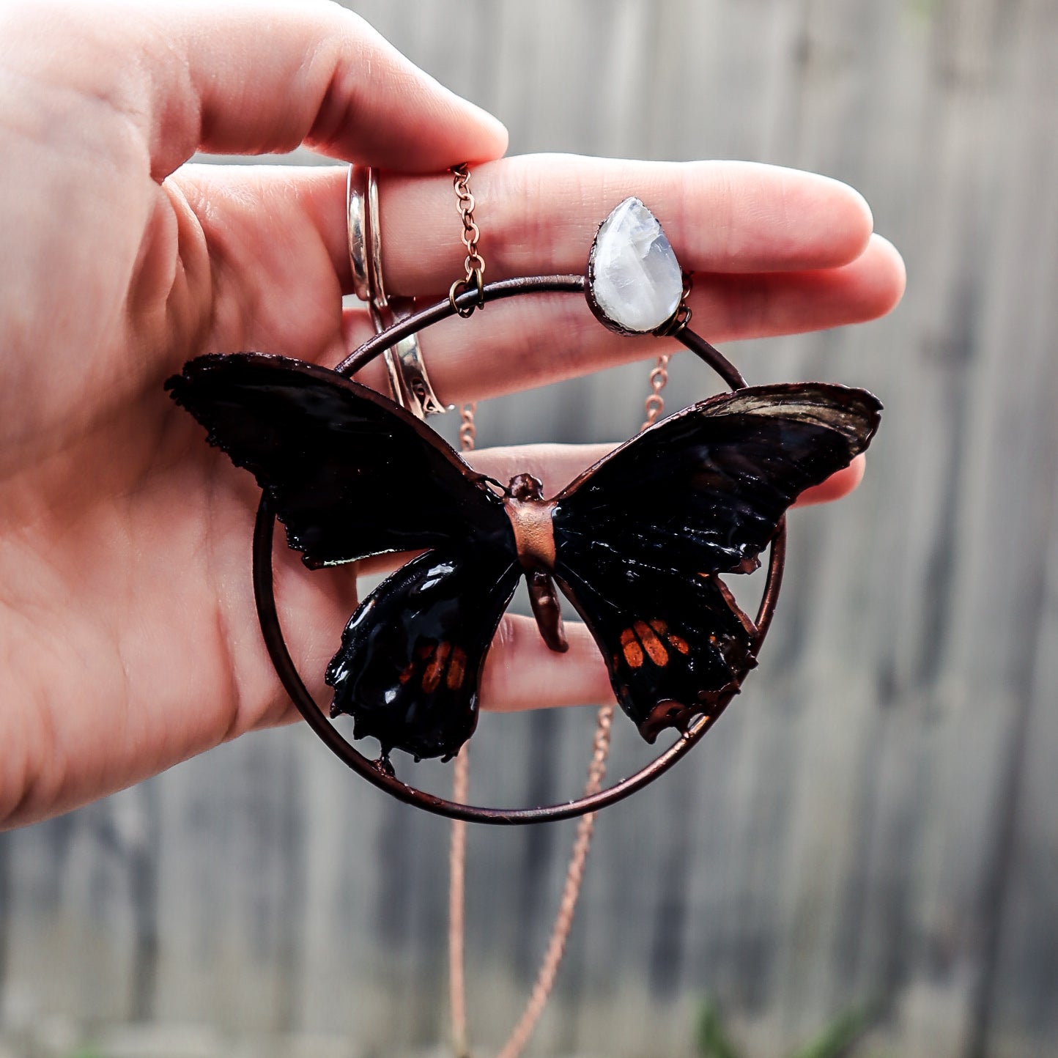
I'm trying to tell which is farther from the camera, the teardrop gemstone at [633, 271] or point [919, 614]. point [919, 614]
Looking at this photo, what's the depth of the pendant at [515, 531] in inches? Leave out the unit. 7.4
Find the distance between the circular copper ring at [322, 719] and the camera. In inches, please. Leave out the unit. 7.6
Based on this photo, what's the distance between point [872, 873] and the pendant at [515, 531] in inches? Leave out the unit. 5.2
